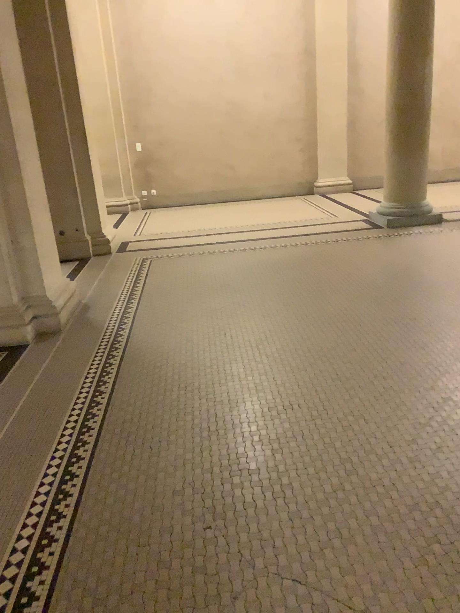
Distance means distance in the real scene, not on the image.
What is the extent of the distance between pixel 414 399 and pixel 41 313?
270 cm

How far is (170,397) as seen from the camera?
2.81 m

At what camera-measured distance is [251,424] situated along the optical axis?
249 centimetres

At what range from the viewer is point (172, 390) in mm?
2883

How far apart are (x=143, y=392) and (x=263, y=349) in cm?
84

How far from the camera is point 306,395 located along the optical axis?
106 inches

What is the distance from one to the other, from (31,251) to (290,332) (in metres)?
2.03

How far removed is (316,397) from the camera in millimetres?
2670

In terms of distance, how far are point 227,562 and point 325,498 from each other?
1.53 feet

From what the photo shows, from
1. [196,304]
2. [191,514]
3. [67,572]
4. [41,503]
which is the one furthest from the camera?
[196,304]

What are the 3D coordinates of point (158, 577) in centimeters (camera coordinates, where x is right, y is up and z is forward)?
(-23, -90, 166)

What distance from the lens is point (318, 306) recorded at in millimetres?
3969

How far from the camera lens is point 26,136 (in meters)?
3.67

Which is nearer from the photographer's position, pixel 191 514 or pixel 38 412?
pixel 191 514

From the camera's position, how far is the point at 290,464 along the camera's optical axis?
7.07 feet

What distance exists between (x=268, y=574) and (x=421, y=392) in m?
1.38

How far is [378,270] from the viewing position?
15.8ft

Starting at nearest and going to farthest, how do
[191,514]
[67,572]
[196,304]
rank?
1. [67,572]
2. [191,514]
3. [196,304]

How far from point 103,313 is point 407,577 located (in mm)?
3135

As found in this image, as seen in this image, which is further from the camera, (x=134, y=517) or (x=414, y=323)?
(x=414, y=323)

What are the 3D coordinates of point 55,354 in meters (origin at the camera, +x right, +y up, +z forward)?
(-1.18, -0.37, 3.46)

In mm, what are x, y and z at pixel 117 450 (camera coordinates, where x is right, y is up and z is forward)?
(-518, -699, 2365)

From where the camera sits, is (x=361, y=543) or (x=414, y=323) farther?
(x=414, y=323)
